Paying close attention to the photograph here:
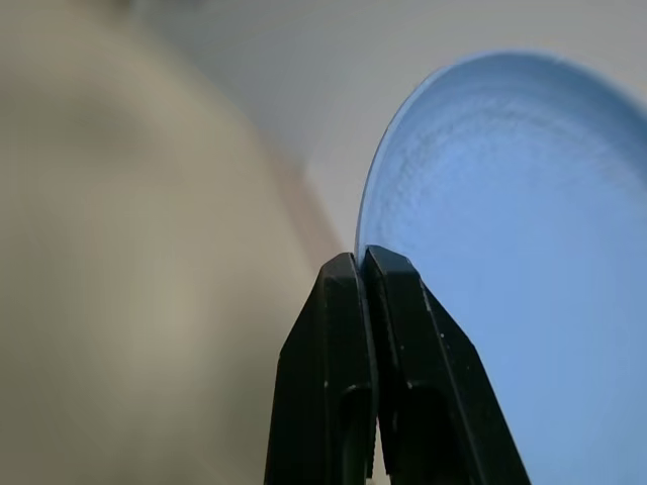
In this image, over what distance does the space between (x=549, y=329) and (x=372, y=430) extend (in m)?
0.101

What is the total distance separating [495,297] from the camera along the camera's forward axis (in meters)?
0.133

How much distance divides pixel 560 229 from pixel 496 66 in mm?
67

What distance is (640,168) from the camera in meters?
0.167

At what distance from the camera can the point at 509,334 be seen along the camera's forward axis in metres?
0.129

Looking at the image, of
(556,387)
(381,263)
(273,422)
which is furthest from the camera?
(556,387)

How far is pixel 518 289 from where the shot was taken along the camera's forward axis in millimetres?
137

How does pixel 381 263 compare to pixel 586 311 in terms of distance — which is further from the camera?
pixel 586 311

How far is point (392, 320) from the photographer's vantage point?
68 mm

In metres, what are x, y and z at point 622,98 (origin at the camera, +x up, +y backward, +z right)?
(0.057, -0.156, 0.121)

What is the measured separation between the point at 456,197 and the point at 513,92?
5.0 cm

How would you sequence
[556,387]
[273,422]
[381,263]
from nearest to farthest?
[273,422] → [381,263] → [556,387]

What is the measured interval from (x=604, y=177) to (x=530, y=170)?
40 mm

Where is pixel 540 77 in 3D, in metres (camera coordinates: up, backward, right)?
(0.062, -0.149, 0.084)

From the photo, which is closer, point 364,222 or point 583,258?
point 364,222

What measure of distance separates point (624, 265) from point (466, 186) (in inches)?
3.12

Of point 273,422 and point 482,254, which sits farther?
point 482,254

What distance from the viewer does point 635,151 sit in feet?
0.543

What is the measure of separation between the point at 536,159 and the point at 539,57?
37 mm

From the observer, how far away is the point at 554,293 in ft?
0.466

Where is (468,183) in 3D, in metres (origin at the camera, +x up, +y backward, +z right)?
(0.021, -0.140, 0.053)

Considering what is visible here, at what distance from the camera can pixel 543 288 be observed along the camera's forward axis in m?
0.141

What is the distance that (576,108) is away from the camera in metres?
0.159
